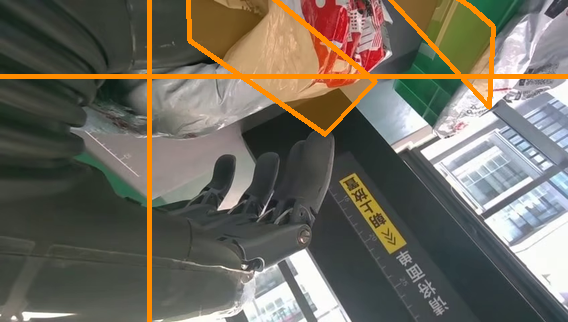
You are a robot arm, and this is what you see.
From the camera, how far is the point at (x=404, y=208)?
219 millimetres
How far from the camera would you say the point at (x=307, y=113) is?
267 millimetres
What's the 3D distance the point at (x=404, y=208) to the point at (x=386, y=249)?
35 millimetres
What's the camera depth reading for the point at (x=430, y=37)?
285 millimetres
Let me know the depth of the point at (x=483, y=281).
193 millimetres
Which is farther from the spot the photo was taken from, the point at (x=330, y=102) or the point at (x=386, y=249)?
The point at (x=330, y=102)
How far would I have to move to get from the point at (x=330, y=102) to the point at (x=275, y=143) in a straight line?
64 millimetres
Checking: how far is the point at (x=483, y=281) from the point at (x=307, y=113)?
185 millimetres
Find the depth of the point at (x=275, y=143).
259 millimetres
